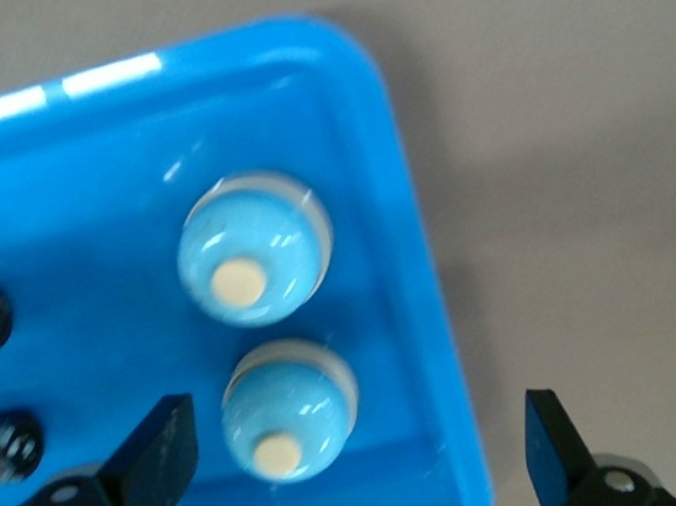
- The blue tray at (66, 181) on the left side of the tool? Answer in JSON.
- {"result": true}
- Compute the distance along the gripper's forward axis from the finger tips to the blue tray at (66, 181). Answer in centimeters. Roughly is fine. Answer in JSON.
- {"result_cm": 9}
